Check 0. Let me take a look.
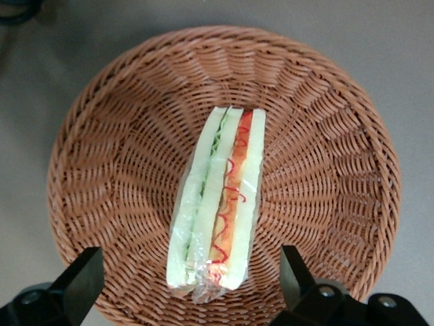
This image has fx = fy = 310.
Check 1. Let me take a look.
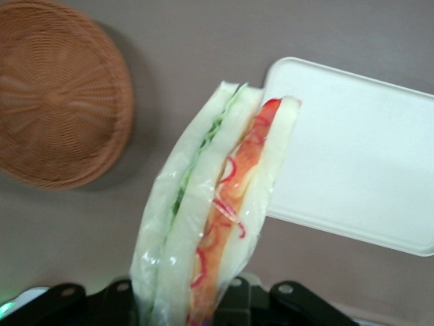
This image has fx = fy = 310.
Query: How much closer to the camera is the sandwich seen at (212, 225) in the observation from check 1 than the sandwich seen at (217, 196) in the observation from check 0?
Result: 8.6 cm
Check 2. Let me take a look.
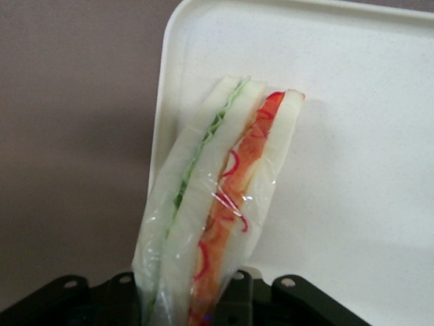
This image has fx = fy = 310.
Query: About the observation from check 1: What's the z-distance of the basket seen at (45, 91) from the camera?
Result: 52.8 cm
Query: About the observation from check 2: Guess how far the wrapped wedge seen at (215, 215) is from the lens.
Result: 13.3 cm
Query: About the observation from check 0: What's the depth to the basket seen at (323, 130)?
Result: 27.3 cm
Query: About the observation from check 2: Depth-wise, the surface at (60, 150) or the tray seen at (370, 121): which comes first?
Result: The tray seen at (370, 121)
